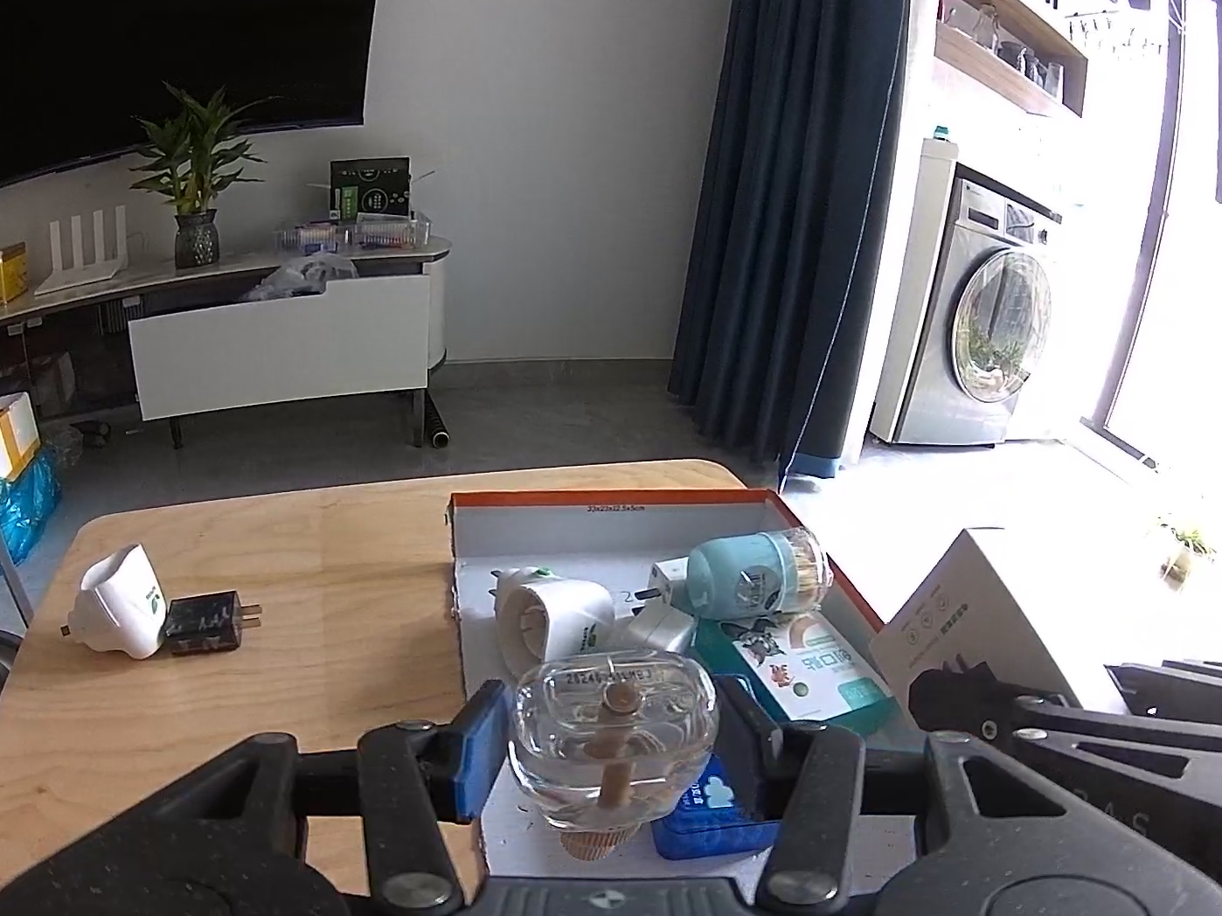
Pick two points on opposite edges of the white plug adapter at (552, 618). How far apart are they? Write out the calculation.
True size ≈ 6.3 cm
Edge pixels: (495, 631), (613, 606)
Size in the image = √((613 − 495)² + (631 − 606)²) = 121 px
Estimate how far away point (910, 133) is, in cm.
108.3
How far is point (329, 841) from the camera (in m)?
0.24
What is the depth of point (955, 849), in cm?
6.1
